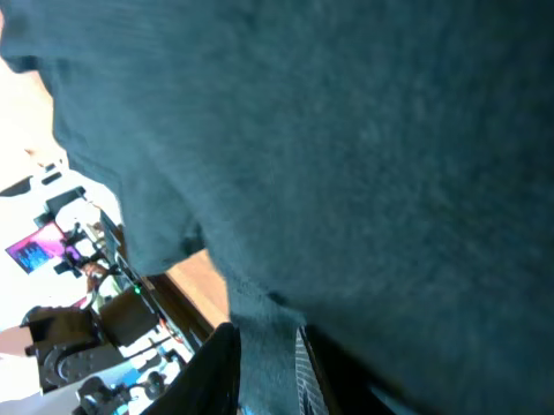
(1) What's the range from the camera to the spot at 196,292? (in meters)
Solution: I'd estimate 0.352 meters.
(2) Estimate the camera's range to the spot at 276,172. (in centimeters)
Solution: 8.5 centimeters, roughly.
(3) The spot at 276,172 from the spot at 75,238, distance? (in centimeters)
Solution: The distance is about 346.9 centimeters.
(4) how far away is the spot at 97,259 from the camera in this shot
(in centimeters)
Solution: 294.8 centimeters or so.
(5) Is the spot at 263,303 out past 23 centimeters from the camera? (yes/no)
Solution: No.
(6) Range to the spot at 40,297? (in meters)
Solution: The camera is 2.934 meters from the spot at 40,297.
